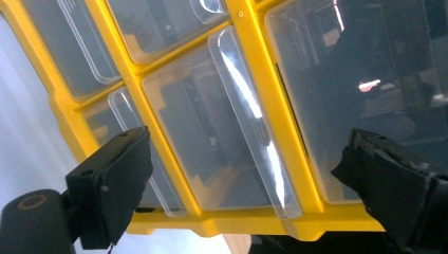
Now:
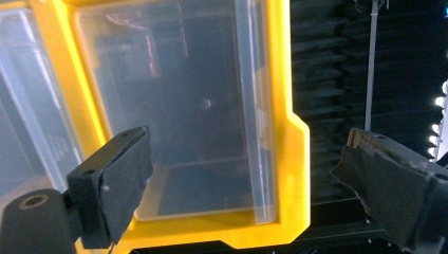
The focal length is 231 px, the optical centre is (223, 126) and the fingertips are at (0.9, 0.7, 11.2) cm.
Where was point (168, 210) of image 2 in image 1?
[351, 194]
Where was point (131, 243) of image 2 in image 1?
[323, 225]
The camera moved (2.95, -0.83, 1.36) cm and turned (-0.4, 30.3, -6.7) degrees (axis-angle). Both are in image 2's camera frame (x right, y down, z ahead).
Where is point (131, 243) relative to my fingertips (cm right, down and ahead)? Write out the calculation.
Match in image 1: (323, 225)
Lens distortion: small
Without the rotation = (323, 225) rotated by (0.4, -30.3, 6.7) degrees = (184, 220)
Parallax in x = 184 - 131 = 53 px
Pixels from centre = 184 - 223 = -39 px
Depth = (focal length * move right - pixels from centre * move ahead) / parallax = (231 * 2.95 - (-39) * 1.36) / 53 = (681.45 - (-53.04)) / 53 = 734.49 / 53 = 13.9 cm
Right of the camera: about -5.6 cm
Down from the camera: about 7.2 cm
From the fingertips = (right, down, depth) - fingertips = (-5.6, 7.2, 13.9) - (0.9, 0.7, 11.2) = (-6.5, 6.5, 2.7) cm
If I closed now, would that point be between the fingertips? no
